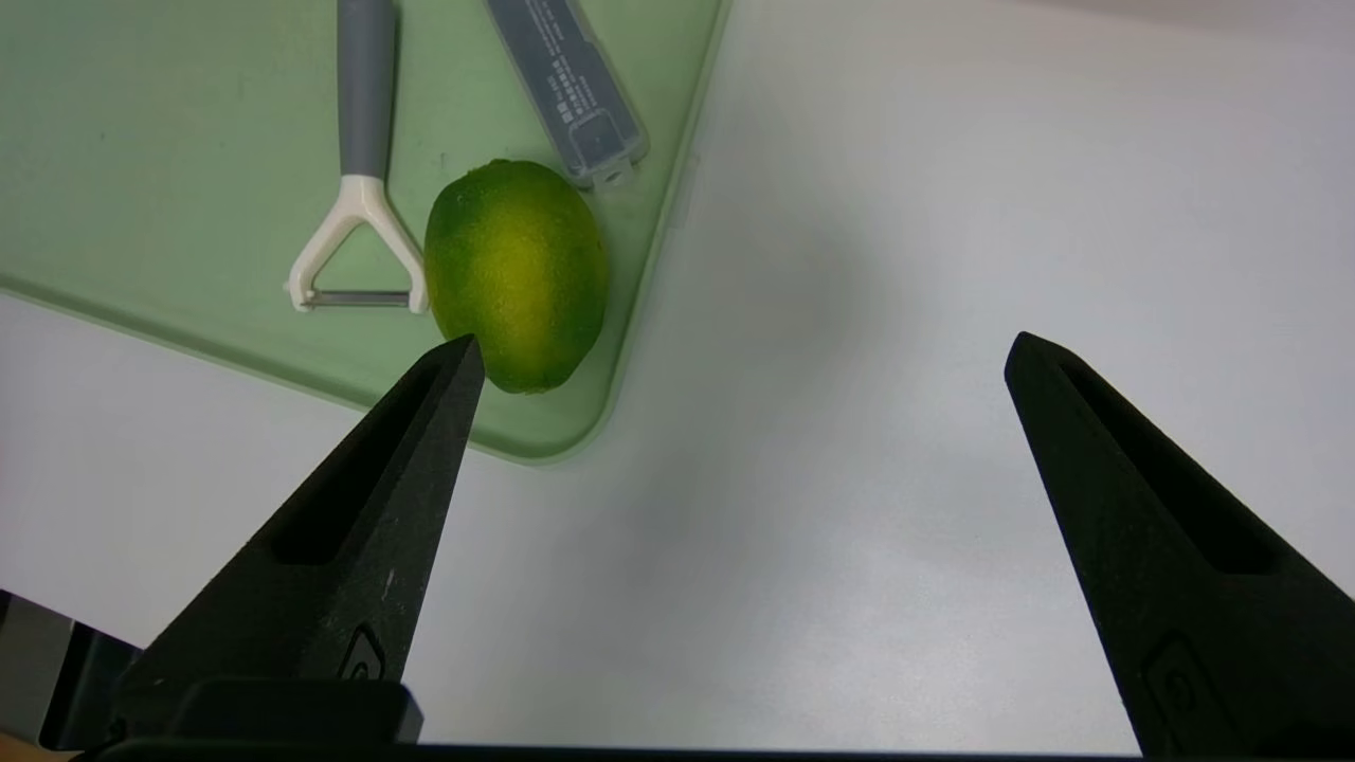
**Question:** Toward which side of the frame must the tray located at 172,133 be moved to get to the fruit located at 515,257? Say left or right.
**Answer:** right

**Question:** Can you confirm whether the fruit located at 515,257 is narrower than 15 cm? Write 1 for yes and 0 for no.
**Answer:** 1

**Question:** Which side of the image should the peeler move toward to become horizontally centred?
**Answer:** right

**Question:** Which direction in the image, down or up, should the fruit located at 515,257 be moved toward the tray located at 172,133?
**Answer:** up

